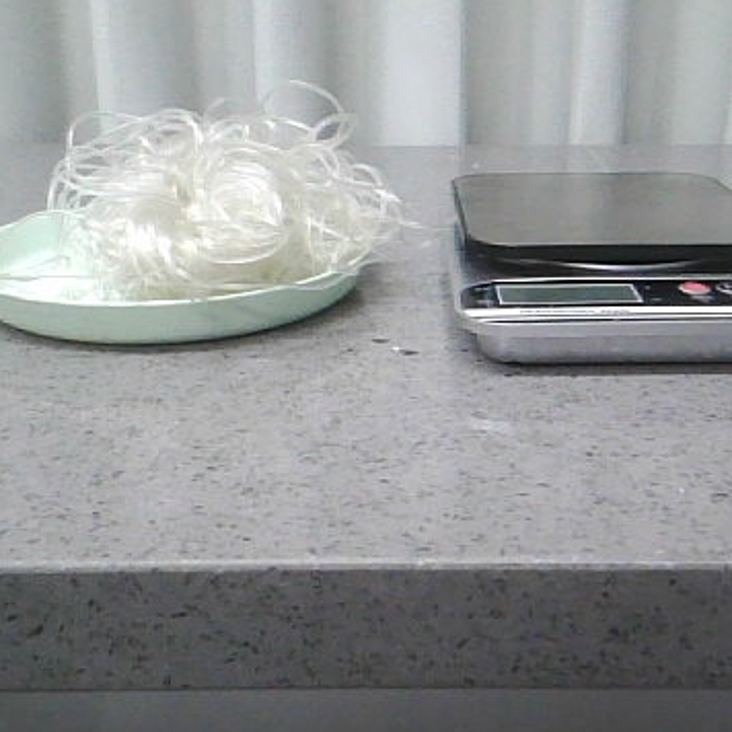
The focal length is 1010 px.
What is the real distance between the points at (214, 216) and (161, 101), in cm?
51.9
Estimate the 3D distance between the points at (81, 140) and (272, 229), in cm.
63.2
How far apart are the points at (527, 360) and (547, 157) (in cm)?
57.9
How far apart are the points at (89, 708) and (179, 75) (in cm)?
70.3
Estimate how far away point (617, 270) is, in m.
0.413
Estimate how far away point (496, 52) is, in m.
0.894
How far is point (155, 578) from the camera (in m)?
0.259
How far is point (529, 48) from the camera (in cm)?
88.7
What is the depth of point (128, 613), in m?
0.262
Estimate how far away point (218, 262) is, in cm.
38.4
